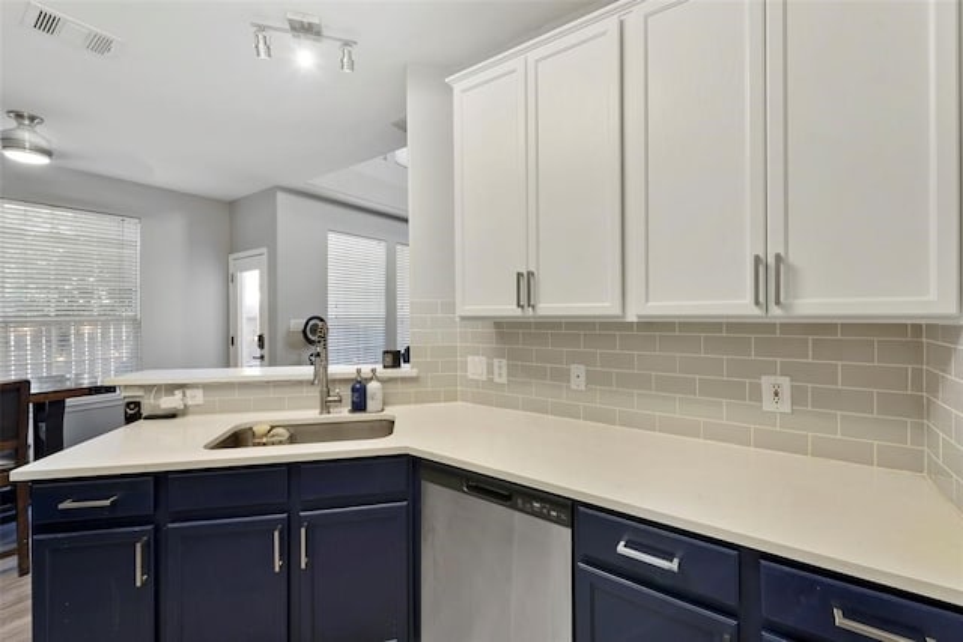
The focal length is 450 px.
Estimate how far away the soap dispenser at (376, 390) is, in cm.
218.0
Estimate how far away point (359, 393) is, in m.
2.176
